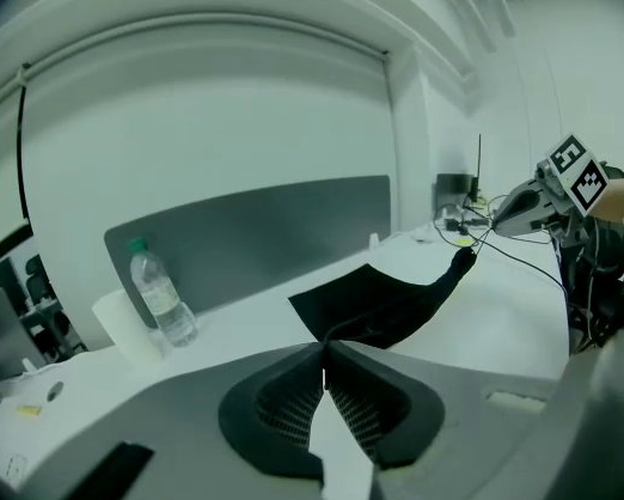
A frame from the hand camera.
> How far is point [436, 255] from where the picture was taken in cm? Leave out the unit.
50.2
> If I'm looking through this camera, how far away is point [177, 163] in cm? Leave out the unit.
49.0
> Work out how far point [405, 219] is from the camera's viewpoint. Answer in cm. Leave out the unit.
103.4
